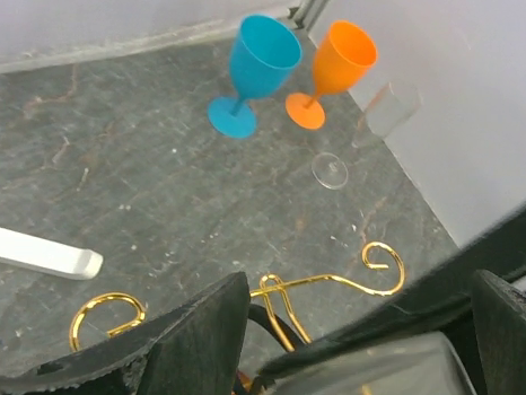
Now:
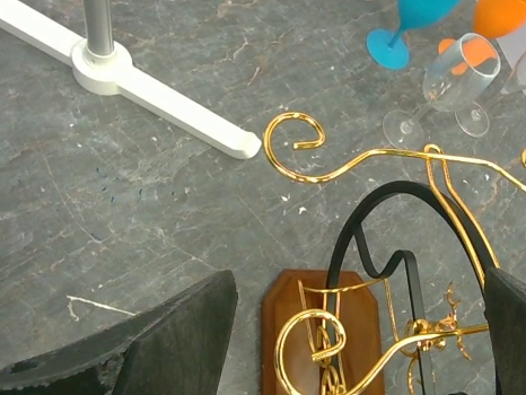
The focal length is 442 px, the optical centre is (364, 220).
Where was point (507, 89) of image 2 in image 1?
[356, 144]
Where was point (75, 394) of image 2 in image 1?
on the gripper
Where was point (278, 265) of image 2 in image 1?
hidden
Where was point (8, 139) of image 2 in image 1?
out of view
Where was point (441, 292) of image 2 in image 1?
hidden
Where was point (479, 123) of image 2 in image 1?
[337, 175]
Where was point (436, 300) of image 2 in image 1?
hidden
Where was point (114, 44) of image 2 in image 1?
out of view
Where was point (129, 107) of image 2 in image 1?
out of view
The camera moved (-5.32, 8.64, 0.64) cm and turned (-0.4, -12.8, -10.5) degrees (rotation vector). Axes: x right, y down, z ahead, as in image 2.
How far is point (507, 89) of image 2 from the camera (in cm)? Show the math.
In image 1: (356, 144)
Lens distortion: small
With the camera's turn undone = (356, 144) rotated by (0.4, 12.8, 10.5) degrees = (470, 148)
Parallax in y = 148 - 89 = 59 px
Pixels from centre = 148 - 220 = -72 px
Depth = (focal length * move down - pixels from centre * move ahead) / parallax = (442 * 8.64 - (-72) * 0.64) / 59 = (3818.88 - (-46.08)) / 59 = 3864.96 / 59 = 65.5 cm
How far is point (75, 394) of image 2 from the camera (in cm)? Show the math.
In image 1: it moves with the camera, so can't triangulate
Depth by eye: about 6.6 cm
